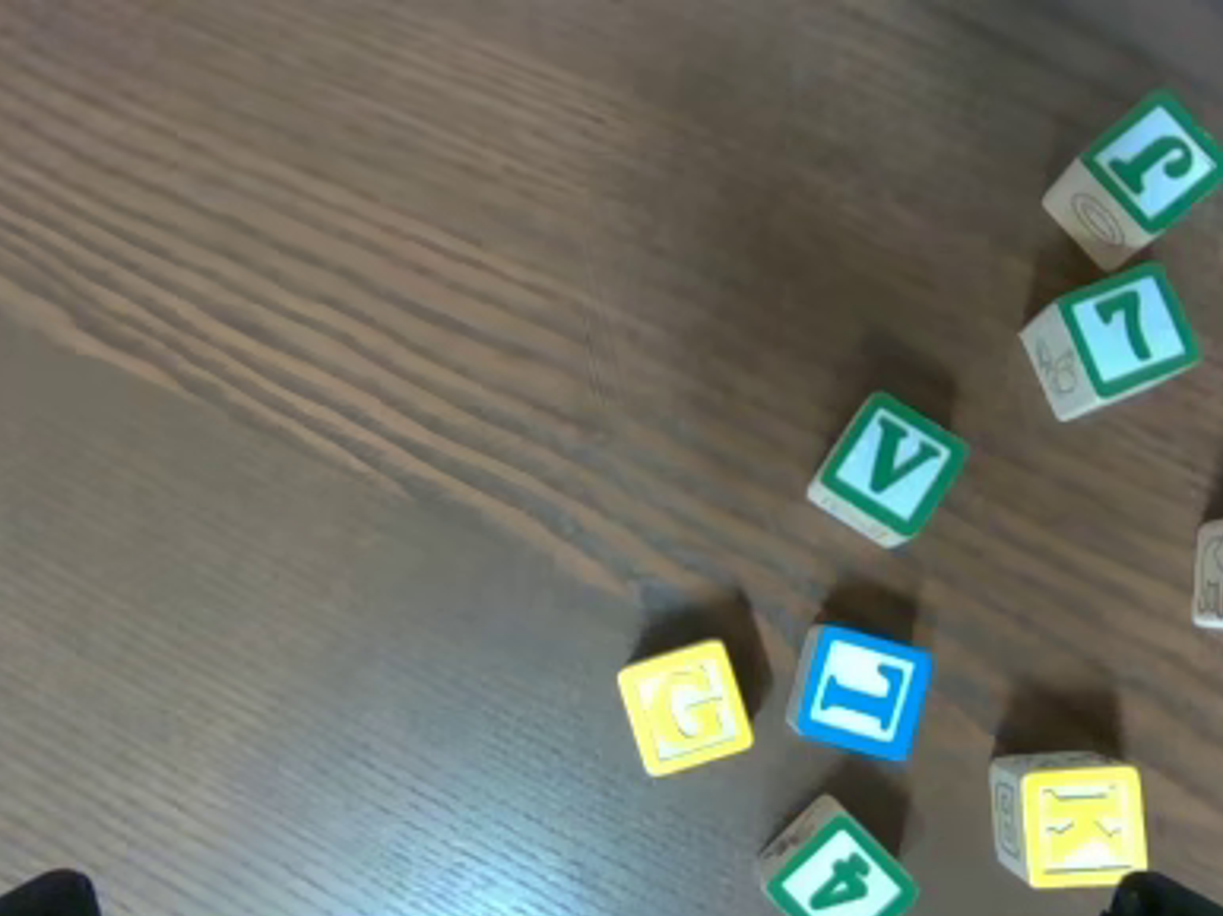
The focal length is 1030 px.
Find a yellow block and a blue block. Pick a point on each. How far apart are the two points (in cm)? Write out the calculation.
Yellow block: at (679, 686), depth ≈ 27.6 cm
Blue block: at (860, 679), depth ≈ 27.2 cm
Gap across the image ≈ 4.7 cm
Depth gap = 27.6 − 27.2 = 0.4 cm
Straight-line distance = √(gap across the image² + depth gap²) = √(4.7² + 0.4²) = 4.7 cm
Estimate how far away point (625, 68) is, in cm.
31.7
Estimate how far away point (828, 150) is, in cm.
31.0
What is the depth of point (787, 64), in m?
0.31
